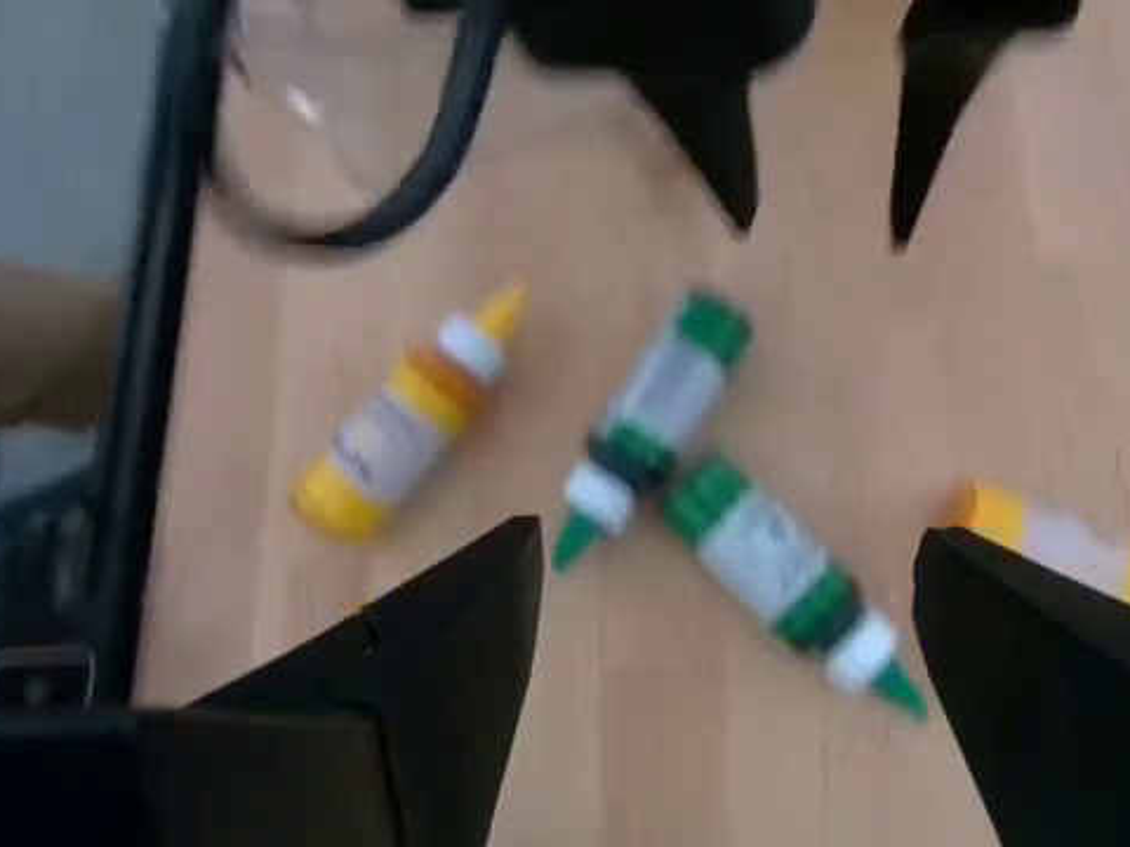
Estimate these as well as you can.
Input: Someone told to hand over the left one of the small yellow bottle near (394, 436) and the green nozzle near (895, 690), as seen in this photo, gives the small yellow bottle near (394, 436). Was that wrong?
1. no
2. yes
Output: 1
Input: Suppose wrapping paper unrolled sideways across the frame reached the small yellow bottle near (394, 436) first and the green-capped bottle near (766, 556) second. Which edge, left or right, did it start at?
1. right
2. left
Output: 2
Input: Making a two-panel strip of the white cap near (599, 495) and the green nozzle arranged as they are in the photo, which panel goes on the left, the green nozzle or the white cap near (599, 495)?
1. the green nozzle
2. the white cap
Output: 2
